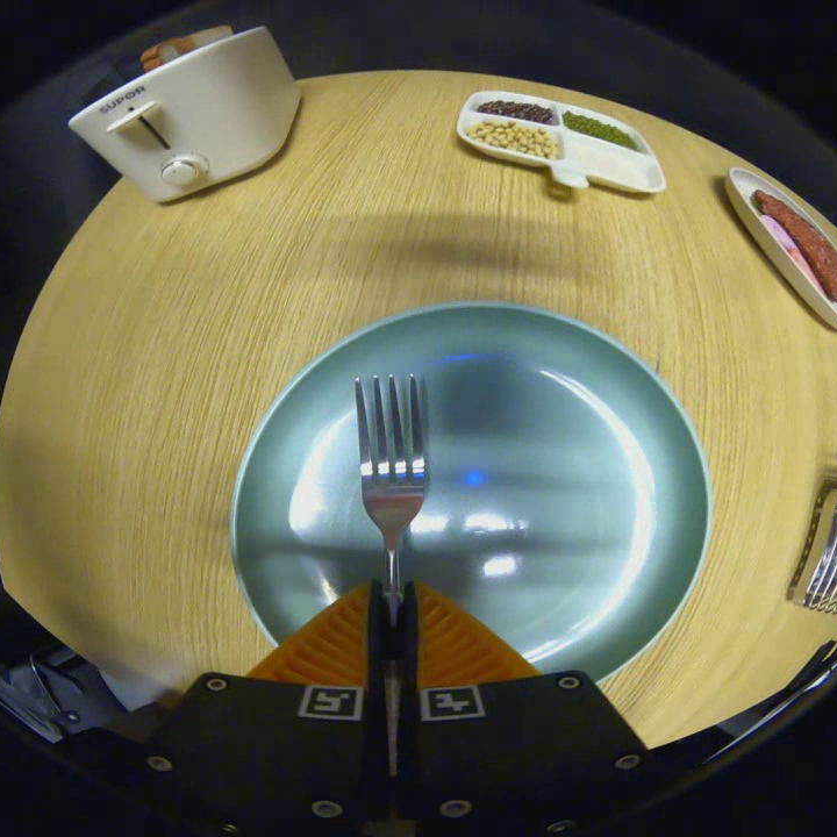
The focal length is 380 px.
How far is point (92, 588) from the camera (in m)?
0.20
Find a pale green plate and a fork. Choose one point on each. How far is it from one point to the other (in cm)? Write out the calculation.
Pale green plate: at (558, 533), depth ≈ 16.0 cm
Fork: at (393, 466), depth ≈ 16.0 cm
Difference in the image plane ≈ 8.5 cm
Depth difference = 16.0 - 16.0 = 0.0 cm
Total distance = √(difference in the image plane² + depth difference²) = √(8.5² + 0.0²) = 8.5 cm
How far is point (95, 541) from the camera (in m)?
0.20
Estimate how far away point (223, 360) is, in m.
0.20
